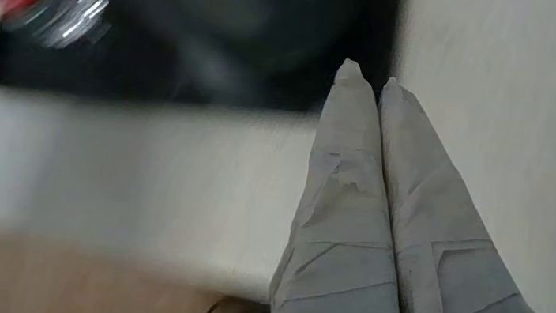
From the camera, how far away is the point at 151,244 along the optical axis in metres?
0.371

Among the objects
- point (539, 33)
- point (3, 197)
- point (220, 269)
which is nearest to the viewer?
point (539, 33)

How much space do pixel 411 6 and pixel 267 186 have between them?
0.151m

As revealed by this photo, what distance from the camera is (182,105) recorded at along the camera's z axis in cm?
38.1

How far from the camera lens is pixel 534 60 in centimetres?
28.5

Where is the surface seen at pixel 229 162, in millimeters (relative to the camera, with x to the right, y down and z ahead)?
(-32, 4, 356)

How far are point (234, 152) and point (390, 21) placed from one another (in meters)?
0.137

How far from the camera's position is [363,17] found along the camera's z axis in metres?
0.323

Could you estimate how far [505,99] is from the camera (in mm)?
288

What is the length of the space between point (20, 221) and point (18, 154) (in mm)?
55

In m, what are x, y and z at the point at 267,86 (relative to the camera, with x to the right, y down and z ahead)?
(-0.006, -0.048, 0.349)

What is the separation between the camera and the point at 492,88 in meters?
0.292

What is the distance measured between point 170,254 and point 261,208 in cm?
7.4

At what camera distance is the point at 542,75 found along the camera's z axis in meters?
0.282

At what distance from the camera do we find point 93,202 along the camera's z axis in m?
0.398

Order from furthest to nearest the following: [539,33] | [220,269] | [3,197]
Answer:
[3,197]
[220,269]
[539,33]

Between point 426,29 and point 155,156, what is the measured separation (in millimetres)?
210

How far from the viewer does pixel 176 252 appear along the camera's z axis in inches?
14.24

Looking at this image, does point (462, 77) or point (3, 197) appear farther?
point (3, 197)

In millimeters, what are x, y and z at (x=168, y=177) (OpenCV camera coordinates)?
(-76, 15, 375)

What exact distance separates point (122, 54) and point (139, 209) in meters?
0.124

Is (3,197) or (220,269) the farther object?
(3,197)

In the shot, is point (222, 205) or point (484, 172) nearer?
point (484, 172)
